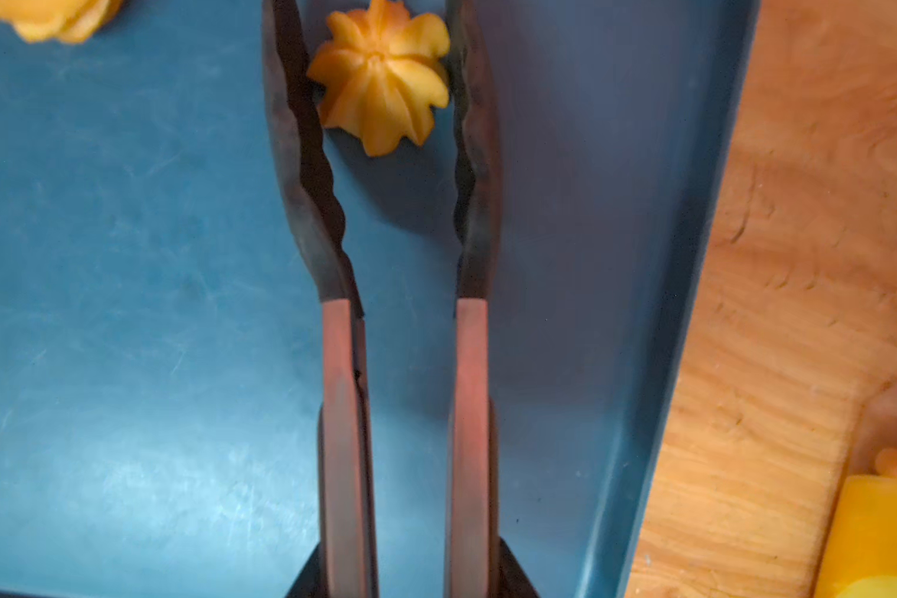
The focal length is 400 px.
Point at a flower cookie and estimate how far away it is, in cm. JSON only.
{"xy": [381, 73], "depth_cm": 11.3}
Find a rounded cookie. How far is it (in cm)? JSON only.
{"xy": [41, 13], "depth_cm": 10.8}
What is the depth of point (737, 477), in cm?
15.7
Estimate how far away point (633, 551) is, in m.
0.142
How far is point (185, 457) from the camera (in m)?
0.138
